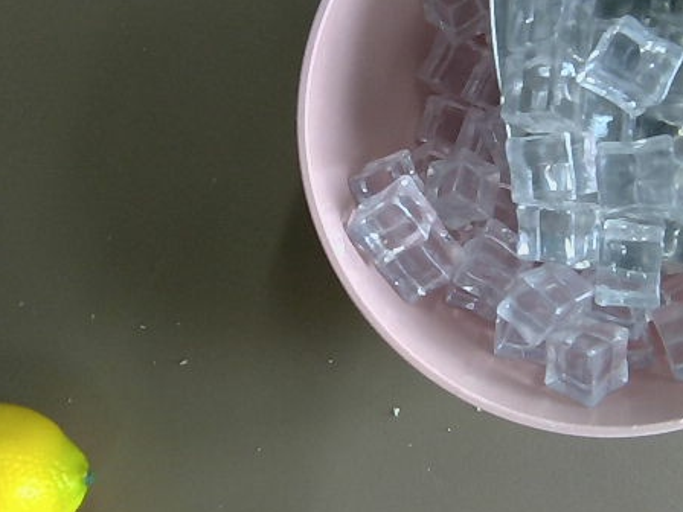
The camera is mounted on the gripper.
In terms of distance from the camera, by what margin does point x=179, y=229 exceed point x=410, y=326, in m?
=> 0.084 m
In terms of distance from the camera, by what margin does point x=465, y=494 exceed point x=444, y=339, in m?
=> 0.065 m
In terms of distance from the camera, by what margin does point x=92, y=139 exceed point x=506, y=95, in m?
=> 0.098 m
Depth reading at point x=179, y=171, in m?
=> 0.331 m
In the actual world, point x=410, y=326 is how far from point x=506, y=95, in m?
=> 0.087 m
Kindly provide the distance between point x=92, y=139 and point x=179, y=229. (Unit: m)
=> 0.057 m
